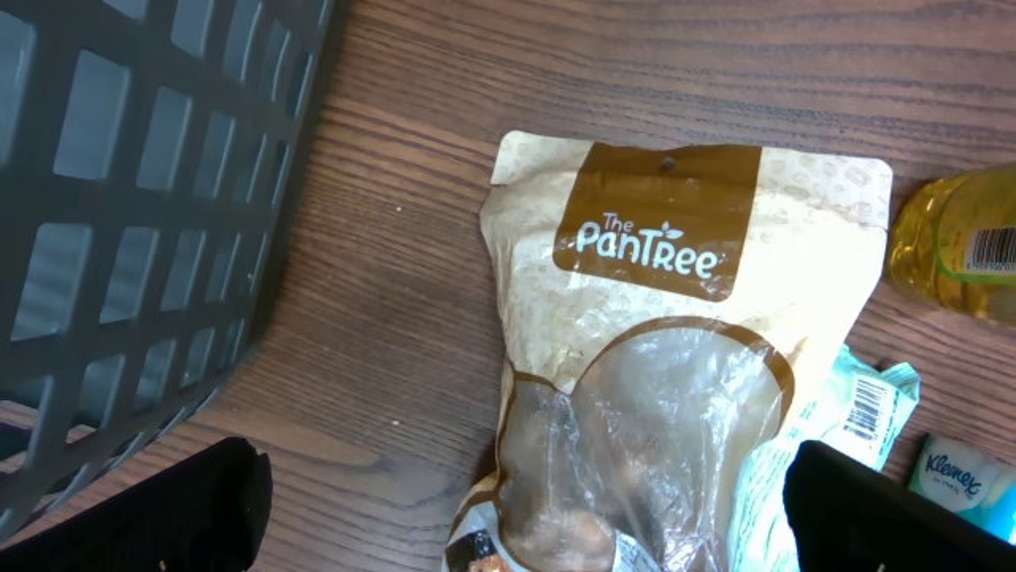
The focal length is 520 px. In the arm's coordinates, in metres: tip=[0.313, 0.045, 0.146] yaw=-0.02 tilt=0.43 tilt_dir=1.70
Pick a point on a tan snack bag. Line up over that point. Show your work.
Tan snack bag: at (686, 259)
Spot straight below the gripper: (526, 363)
Offset right in the image: about 0.060 m
Offset up in the image: about 0.042 m
Image right, in the arm's axes = (cos(yaw), sin(yaw)) = (cos(-0.02), sin(-0.02)) = (1.000, -0.020)
Image up, in the arm's axes = (-sin(yaw), cos(yaw)) = (0.020, 1.000)
Move = offset right * image right + offset up * image up = 0.060 * (1.000, -0.020) + 0.042 * (0.020, 1.000) = (0.061, 0.041) m
New position = tip + move = (0.313, 0.045) + (0.061, 0.041) = (0.374, 0.086) m
Length of the move = sqrt(0.061^2 + 0.041^2) = 0.073 m
Lined up before the move (within 0.02 m)? 0.073 >= 0.02, so no
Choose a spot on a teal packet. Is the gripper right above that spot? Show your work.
Teal packet: at (854, 413)
Spot straight below the gripper: (526, 363)
Offset right in the image: about 0.138 m
Offset up in the image: about -0.021 m
Image right, in the arm's axes = (cos(yaw), sin(yaw)) = (cos(-0.02), sin(-0.02)) = (1.000, -0.020)
Image up, in the arm's axes = (-sin(yaw), cos(yaw)) = (0.020, 1.000)
Move = offset right * image right + offset up * image up = 0.138 * (1.000, -0.020) + (-0.021) * (0.020, 1.000) = (0.138, -0.024) m
New position = tip + move = (0.313, 0.045) + (0.138, -0.024) = (0.451, 0.021) m
Length of the move = sqrt(0.138^2 + (-0.024)^2) = 0.140 m
Lined up (within 0.02 m)? 0.140 >= 0.02, so no
